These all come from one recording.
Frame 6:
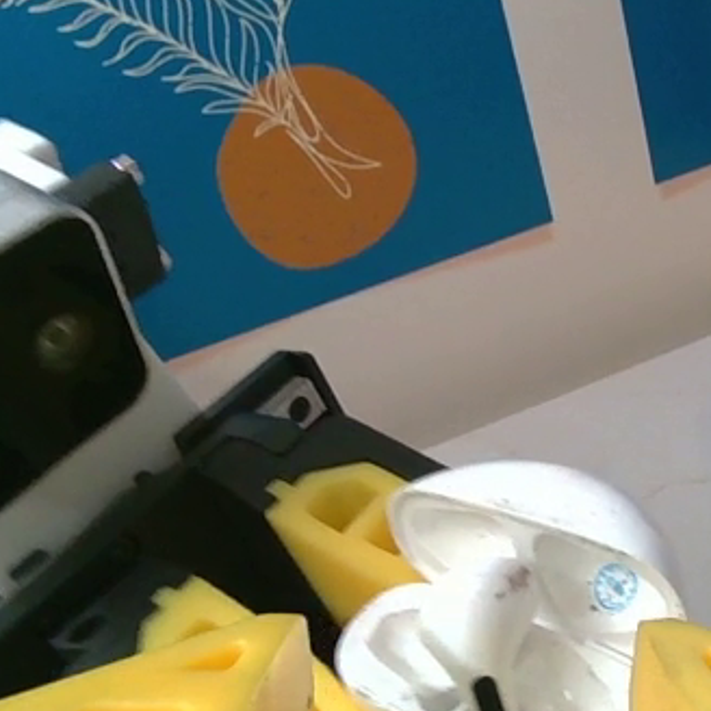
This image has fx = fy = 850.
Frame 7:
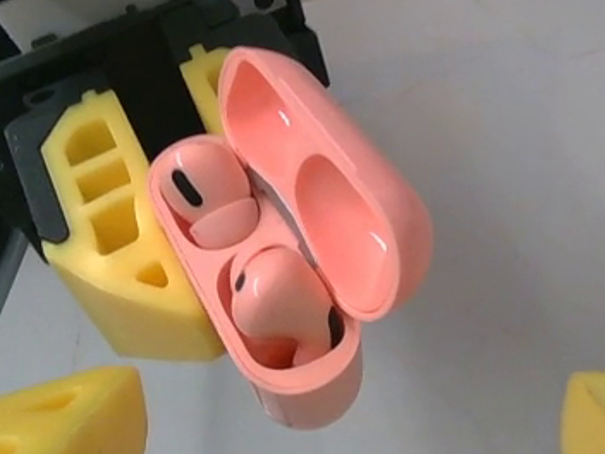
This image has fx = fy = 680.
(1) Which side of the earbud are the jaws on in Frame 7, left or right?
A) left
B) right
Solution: B) right
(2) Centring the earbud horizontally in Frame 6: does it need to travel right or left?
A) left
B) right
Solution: A) left
